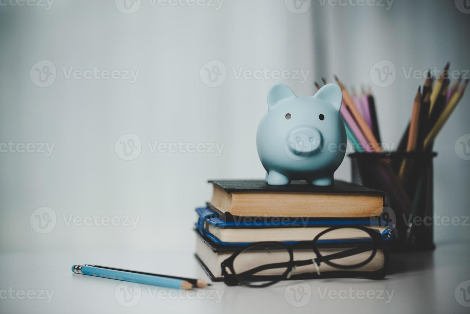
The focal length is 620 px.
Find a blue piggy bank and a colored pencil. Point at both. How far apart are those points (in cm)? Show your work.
Blue piggy bank: pixel (302, 135), depth ≈ 56.5 cm
Colored pencil: pixel (189, 280), depth ≈ 51.6 cm
Offset across the image ≈ 15.8 cm
Depth offset = 56.5 − 51.6 = 4.9 cm
Straight-line distance = √(offset across the image² + depth offset²) = √(15.8² + 4.9²) = 16.5 cm
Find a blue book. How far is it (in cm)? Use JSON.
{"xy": [281, 228], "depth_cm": 55.5}
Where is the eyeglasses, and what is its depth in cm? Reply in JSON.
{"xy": [284, 260], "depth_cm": 55.6}
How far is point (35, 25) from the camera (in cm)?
72.9
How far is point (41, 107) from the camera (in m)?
0.726
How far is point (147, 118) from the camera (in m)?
0.755
